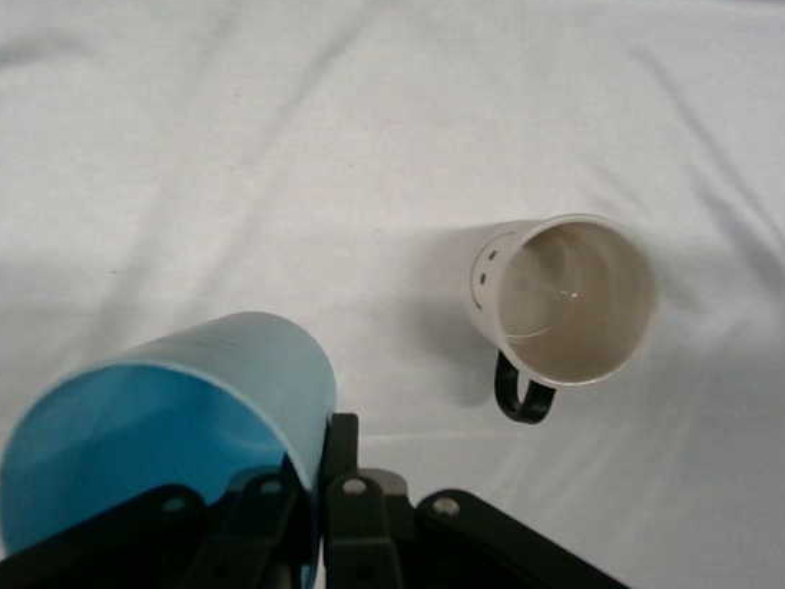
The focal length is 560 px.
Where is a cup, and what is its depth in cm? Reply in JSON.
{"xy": [559, 288], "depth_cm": 37.8}
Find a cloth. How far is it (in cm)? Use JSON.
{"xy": [179, 116], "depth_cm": 36.1}
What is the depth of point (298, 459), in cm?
12.2
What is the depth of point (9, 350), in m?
0.363
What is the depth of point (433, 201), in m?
0.374
